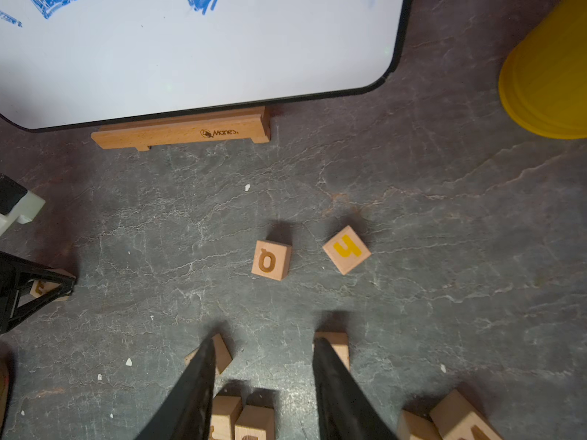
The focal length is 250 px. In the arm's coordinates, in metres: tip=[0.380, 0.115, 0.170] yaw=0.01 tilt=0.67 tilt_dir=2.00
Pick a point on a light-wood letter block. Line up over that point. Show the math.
Light-wood letter block: at (345, 249)
Spot straight below the gripper: (313, 293)
Error right in the picture ≈ 0.031 m
Error up in the picture ≈ 0.040 m
Picture right, in the arm's axes = (cos(yaw), sin(yaw)) = (cos(0.01), sin(0.01)) = (1.000, 0.010)
Picture up, in the arm's axes = (-sin(yaw), cos(yaw)) = (-0.010, 1.000)
Move = error right × picture right + error up × picture up = 0.031 × (1.000, 0.010) + 0.040 × (-0.010, 1.000) = (0.031, 0.040) m
New position = tip + move = (0.380, 0.115) + (0.031, 0.040) = (0.411, 0.155) m
Length of the move = √(0.031² + 0.040²) = 0.051 m
Lined up to begin with (within 0.02 m)? 0.051 ≥ 0.02, so no
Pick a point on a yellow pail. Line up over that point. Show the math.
Yellow pail: at (543, 75)
Spot straight below the gripper: (313, 293)
Error right in the picture ≈ 0.168 m
Error up in the picture ≈ 0.151 m
Picture right, in the arm's axes = (cos(yaw), sin(yaw)) = (cos(0.01), sin(0.01)) = (1.000, 0.010)
Picture up, in the arm's axes = (-sin(yaw), cos(yaw)) = (-0.010, 1.000)
Move = error right × picture right + error up × picture up = 0.168 × (1.000, 0.010) + 0.151 × (-0.010, 1.000) = (0.166, 0.153) m
New position = tip + move = (0.380, 0.115) + (0.166, 0.153) = (0.546, 0.268) m
Length of the move = √(0.166² + 0.153²) = 0.226 m
Lined up to begin with (within 0.02 m)? 0.226 ≥ 0.02, so no
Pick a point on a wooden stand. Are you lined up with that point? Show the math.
Wooden stand: at (245, 123)
Spot straight below the gripper: (313, 293)
Error right in the picture ≈ -0.047 m
Error up in the picture ≈ 0.141 m
Picture right, in the arm's axes = (cos(yaw), sin(yaw)) = (cos(0.01), sin(0.01)) = (1.000, 0.010)
Picture up, in the arm's axes = (-sin(yaw), cos(yaw)) = (-0.010, 1.000)
Move = error right × picture right + error up × picture up = -0.047 × (1.000, 0.010) + 0.141 × (-0.010, 1.000) = (-0.048, 0.141) m
New position = tip + move = (0.380, 0.115) + (-0.048, 0.141) = (0.332, 0.256) m
Length of the move = √((-0.048)² + 0.141²) = 0.149 m
Lined up (within 0.02 m)? 0.149 ≥ 0.02, so no
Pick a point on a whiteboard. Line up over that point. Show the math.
Whiteboard: at (59, 63)
Spot straight below the gripper: (313, 293)
Error right in the picture ≈ -0.202 m
Error up in the picture ≈ 0.191 m
Picture right, in the arm's axes = (cos(yaw), sin(yaw)) = (cos(0.01), sin(0.01)) = (1.000, 0.010)
Picture up, in the arm's axes = (-sin(yaw), cos(yaw)) = (-0.010, 1.000)
Move = error right × picture right + error up × picture up = -0.202 × (1.000, 0.010) + 0.191 × (-0.010, 1.000) = (-0.204, 0.189) m
New position = tip + move = (0.380, 0.115) + (-0.204, 0.189) = (0.176, 0.304) m
Length of the move = √((-0.204)² + 0.189²) = 0.278 m
Lined up to begin with (within 0.02 m)? 0.278 ≥ 0.02, so no
